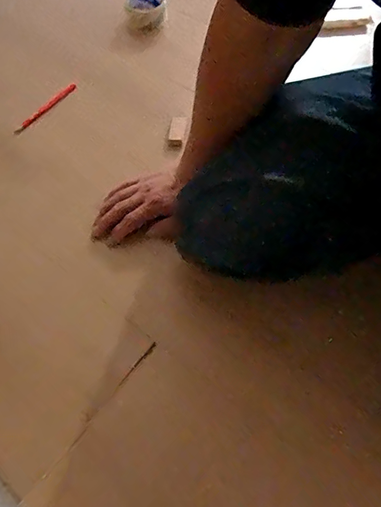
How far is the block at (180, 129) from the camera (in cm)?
69.4
